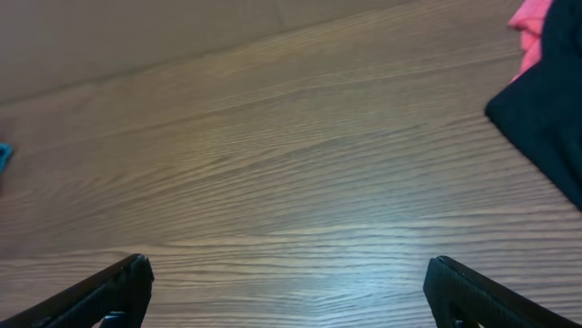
Q1. Along the approach vector, what's the offset from the TCP to the black garment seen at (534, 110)?
A1. ~250 mm

Q2. State whether the black garment appears left or right of the gripper.
A2. right

